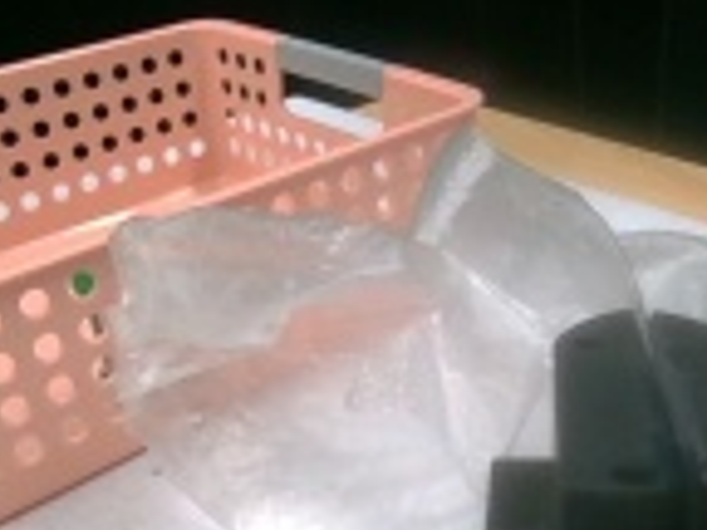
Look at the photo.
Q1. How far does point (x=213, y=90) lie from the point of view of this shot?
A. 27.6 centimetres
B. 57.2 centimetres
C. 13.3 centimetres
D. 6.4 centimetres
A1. B

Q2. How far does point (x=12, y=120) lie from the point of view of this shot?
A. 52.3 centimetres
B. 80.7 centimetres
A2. A

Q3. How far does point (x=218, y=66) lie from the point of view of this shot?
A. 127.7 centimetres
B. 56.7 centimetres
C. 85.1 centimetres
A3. B

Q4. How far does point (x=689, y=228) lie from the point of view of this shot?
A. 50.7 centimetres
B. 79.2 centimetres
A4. A

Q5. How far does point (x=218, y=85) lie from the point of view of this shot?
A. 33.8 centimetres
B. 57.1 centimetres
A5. B

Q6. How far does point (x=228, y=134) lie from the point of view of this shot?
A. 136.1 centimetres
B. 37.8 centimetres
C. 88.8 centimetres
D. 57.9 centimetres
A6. D

